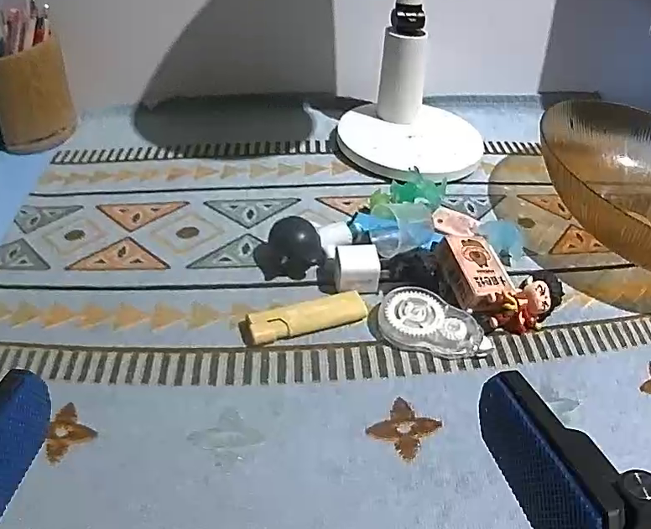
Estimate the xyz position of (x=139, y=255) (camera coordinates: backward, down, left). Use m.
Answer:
(-0.386, -0.006, 0.145)

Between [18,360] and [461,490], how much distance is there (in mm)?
286

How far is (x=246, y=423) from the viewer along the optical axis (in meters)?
0.284

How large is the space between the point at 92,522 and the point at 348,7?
537 millimetres

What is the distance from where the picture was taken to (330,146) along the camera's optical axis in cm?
52.7

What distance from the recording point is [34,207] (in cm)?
42.6

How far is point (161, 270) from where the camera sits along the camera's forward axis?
374mm

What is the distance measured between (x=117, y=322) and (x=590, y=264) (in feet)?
1.245

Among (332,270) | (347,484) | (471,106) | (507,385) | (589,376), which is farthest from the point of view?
(471,106)

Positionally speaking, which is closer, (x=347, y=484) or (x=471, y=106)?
(x=347, y=484)

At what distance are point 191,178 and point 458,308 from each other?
0.274 meters

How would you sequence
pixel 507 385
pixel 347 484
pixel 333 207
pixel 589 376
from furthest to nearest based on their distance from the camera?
pixel 333 207 → pixel 589 376 → pixel 347 484 → pixel 507 385

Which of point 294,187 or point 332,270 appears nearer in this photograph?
point 332,270

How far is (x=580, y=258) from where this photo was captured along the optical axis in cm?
41.0

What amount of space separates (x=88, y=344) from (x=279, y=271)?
14.8 centimetres

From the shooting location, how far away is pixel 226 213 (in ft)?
1.418

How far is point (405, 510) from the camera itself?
0.249 meters

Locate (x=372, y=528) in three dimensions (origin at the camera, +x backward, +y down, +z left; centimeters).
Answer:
(-24.0, 13.5, -2.7)

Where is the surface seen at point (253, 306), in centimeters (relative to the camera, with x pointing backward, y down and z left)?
(-35.4, 2.9, 4.9)

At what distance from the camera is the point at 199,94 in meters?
0.573

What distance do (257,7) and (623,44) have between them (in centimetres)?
48.5

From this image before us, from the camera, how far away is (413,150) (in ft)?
1.629
